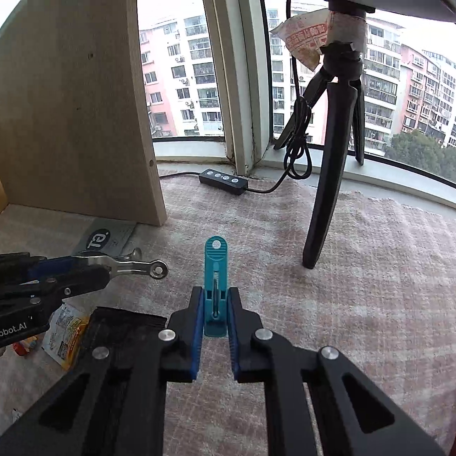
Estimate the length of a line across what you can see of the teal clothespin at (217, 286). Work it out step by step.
True span ~ 1.3 cm
Endpoints: (203, 286), (227, 286)
Apparent span = 227 - 203 = 24 px
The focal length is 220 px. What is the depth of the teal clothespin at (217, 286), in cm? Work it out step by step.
Distance = focal length * true span / apparent span = 220 * 1.3 / 24 = 11.9 cm
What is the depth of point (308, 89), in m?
0.150
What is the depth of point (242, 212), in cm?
24.4
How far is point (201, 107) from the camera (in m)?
0.290
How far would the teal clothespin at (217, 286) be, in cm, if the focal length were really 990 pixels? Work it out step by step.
Distance = focal length * true span / apparent span = 990 * 1.3 / 24 = 53.6 cm
